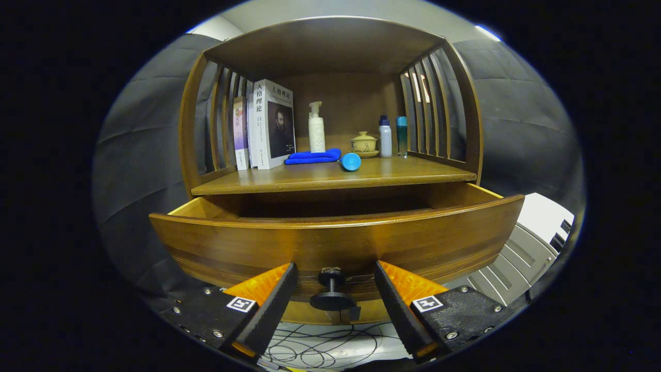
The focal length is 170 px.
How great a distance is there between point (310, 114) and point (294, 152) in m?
0.141

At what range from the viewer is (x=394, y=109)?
19.54 inches

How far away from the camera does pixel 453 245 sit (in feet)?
0.436

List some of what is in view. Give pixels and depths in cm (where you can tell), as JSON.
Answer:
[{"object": "knob", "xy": [332, 294]}, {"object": "countertop", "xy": [330, 177], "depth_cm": 24.6}, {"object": "folded cloth", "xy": [312, 156], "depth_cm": 40.9}, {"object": "pulled-out drawer", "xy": [335, 243], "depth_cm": 12.7}, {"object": "pump bottle", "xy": [316, 128], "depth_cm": 42.9}]

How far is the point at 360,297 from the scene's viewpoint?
0.151 metres

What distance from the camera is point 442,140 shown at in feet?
1.046

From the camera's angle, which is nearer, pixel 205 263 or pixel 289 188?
pixel 205 263

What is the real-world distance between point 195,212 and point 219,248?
164mm

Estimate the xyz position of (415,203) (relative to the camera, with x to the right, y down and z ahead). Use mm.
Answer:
(205, 31, 398)

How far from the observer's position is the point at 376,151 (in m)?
0.449

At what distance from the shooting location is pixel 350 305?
0.106 meters

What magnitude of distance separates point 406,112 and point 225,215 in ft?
2.048

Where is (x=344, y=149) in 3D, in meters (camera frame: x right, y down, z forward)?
(0.029, -0.168, 0.550)

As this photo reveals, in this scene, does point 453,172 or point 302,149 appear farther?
point 302,149

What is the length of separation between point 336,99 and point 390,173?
40.4 centimetres

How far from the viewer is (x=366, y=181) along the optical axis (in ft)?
0.749

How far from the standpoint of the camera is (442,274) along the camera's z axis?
0.481 feet

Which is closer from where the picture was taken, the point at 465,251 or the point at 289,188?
the point at 465,251
